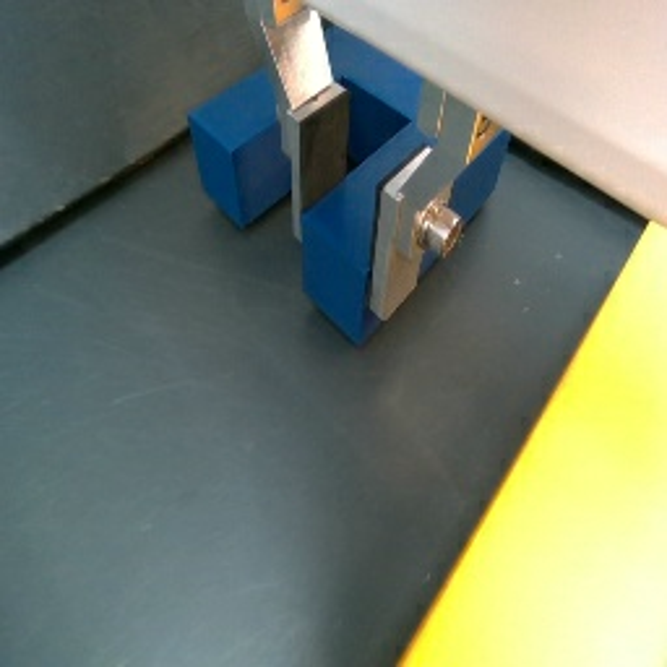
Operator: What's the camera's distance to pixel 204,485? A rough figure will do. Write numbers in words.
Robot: one hundred thirty-three millimetres
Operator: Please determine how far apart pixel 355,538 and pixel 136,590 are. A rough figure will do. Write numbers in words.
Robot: sixty-six millimetres
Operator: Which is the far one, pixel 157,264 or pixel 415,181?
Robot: pixel 157,264
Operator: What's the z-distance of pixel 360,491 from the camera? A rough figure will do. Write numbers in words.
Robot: one hundred thirty-three millimetres
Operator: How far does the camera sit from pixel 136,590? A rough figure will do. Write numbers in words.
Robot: one hundred nineteen millimetres
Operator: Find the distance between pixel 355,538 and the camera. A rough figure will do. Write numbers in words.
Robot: one hundred twenty-six millimetres
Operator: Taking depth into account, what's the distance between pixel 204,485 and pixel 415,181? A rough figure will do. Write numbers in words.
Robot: ninety-six millimetres
